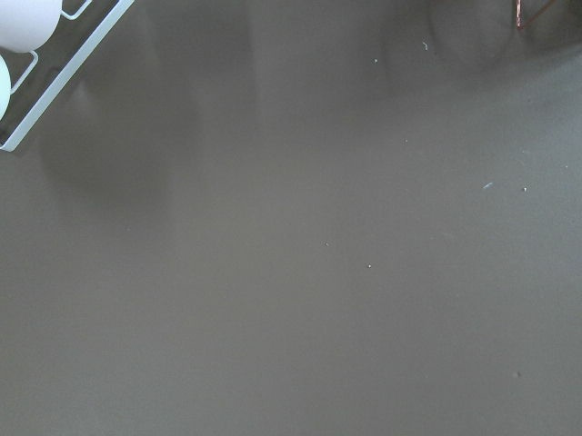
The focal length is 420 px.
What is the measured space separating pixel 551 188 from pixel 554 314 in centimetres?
11.2

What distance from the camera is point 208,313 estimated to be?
0.377 meters

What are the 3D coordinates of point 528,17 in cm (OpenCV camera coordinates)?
(21.3, -18.2, 37.8)

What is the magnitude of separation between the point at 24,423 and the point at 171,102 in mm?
319

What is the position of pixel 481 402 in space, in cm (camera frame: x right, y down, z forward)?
(16.8, 16.1, 37.2)

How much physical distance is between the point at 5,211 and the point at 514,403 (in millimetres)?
486

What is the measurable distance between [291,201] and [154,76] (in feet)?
0.551

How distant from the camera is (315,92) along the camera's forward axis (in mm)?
380

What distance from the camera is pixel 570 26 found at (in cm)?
37.7

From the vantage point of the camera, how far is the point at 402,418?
373 mm

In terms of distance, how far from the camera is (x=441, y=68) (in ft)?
1.242

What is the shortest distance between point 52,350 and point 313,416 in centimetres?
24.1

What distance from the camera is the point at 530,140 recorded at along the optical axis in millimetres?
376

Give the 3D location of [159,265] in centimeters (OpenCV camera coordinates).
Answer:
(-11.8, 4.1, 37.9)

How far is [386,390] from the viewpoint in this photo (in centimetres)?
37.3

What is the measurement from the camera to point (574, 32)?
14.85 inches

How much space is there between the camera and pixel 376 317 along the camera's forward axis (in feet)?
1.230

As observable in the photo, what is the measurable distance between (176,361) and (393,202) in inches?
9.44
